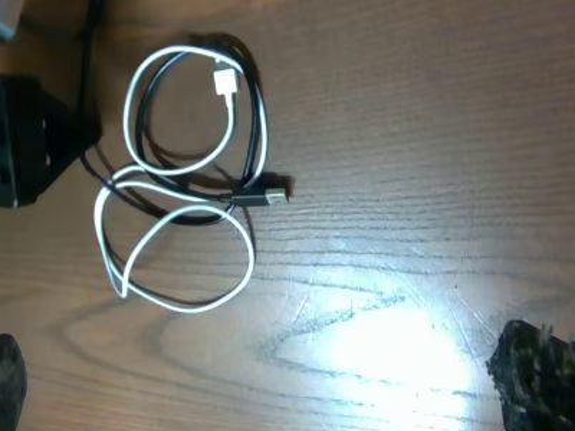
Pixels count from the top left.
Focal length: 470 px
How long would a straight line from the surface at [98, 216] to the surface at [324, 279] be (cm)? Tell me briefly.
Approximately 17.1 cm.
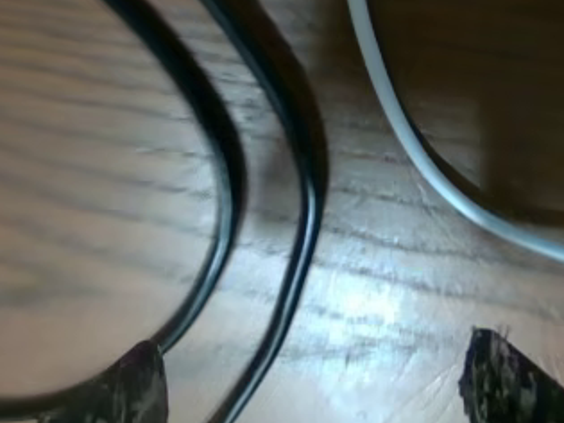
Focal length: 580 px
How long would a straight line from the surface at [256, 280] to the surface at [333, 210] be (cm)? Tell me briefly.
Approximately 2.4 cm.
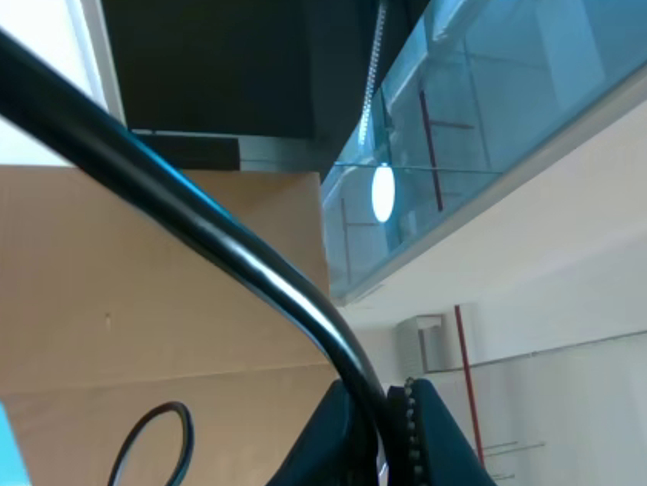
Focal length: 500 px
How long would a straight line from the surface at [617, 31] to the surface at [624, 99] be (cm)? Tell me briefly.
Approximately 14.7 cm.
